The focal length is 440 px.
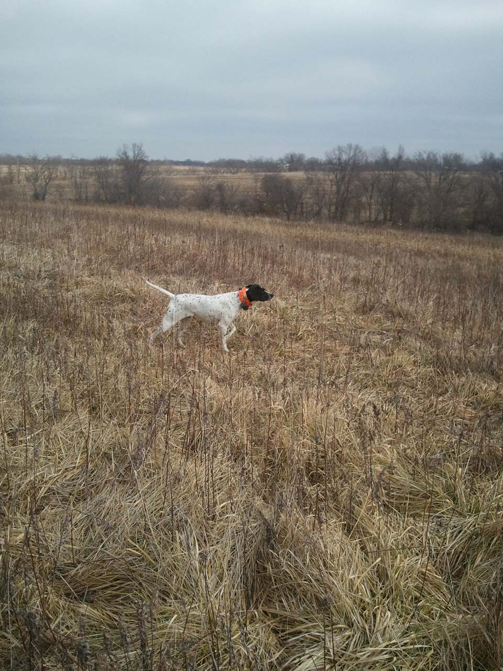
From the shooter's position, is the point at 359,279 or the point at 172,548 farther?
the point at 359,279

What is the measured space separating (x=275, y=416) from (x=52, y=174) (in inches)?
1132

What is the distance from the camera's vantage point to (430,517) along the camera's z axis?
246cm

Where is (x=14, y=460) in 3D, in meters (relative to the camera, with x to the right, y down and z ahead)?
(-1.37, 0.72, 2.58)

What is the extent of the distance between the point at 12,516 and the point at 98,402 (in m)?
1.16

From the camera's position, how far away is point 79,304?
5.39 m

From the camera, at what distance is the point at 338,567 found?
197cm

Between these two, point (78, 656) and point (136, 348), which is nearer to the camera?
point (78, 656)

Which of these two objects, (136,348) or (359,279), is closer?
(136,348)

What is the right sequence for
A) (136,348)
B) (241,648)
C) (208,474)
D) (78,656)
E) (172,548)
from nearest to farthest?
1. (78,656)
2. (241,648)
3. (172,548)
4. (208,474)
5. (136,348)

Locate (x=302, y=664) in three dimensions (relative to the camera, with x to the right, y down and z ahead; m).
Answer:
(0.19, 1.21, 1.63)

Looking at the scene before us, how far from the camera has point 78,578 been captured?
1.95 metres

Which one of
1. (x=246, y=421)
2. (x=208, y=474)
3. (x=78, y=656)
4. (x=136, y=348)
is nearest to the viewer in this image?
(x=78, y=656)

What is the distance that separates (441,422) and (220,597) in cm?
241

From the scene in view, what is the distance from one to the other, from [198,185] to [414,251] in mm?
23156

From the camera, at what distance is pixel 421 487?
8.87 ft

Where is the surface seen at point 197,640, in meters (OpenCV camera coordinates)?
(-0.20, 1.15, 1.67)

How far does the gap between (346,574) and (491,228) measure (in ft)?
112

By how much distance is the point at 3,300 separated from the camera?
5035mm

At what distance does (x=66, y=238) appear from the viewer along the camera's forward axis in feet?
28.9

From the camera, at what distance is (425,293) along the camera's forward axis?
7066 mm

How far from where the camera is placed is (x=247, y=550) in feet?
6.86

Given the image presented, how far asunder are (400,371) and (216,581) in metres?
3.10
